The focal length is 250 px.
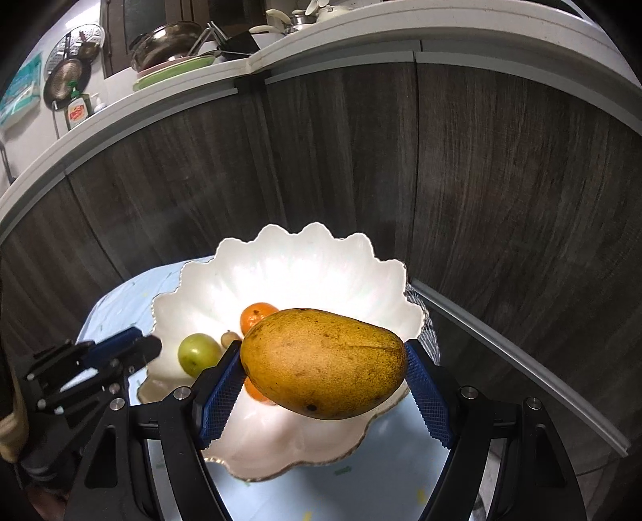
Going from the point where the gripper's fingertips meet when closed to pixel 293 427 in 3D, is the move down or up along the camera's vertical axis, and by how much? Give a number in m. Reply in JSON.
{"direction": "down", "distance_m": 0.098}

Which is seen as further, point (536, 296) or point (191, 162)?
point (191, 162)

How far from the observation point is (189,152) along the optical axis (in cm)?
40.4

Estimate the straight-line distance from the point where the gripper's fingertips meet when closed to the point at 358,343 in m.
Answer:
0.036

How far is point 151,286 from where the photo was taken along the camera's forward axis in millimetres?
366

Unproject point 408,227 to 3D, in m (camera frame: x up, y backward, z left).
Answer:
(0.068, -0.330, -0.118)

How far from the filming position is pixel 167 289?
357mm

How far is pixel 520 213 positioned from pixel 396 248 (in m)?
0.207

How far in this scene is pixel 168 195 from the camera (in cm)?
42.1

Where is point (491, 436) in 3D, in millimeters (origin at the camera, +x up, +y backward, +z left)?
(-46, -48, -48)

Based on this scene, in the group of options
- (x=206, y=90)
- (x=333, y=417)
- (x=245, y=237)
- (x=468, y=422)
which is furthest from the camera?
(x=245, y=237)

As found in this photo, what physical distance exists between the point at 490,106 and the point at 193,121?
49.7 centimetres

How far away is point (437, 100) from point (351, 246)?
0.195 metres

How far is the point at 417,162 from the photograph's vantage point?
0.852 ft

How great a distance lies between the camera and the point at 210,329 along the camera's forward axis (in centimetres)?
27.9

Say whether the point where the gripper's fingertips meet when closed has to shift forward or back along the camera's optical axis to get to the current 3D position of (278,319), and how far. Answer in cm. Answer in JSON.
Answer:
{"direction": "back", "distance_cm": 2.4}

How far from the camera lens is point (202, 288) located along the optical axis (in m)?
0.291

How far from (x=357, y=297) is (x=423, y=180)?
0.532ft

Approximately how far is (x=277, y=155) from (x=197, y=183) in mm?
191

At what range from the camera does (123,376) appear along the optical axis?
99 millimetres

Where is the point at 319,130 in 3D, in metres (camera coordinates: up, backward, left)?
(0.241, -0.359, 0.009)

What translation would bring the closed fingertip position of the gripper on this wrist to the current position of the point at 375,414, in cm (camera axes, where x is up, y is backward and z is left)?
(-5.8, -1.9, -3.4)

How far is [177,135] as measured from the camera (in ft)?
1.204

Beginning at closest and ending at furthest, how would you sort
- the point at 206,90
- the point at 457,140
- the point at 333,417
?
the point at 333,417 < the point at 457,140 < the point at 206,90

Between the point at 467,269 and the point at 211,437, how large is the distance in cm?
31.4

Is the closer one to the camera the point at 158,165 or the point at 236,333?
the point at 236,333

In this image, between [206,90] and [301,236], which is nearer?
[301,236]
